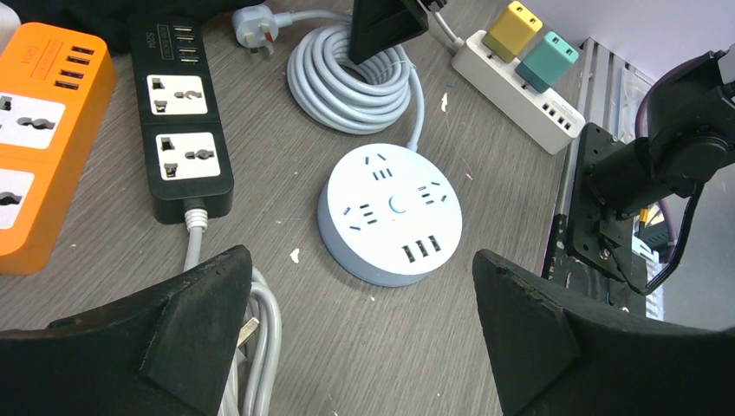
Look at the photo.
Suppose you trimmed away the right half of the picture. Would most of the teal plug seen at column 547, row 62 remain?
no

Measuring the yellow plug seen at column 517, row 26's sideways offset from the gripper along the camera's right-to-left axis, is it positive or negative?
negative

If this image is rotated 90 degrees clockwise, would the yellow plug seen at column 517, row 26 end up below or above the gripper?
below

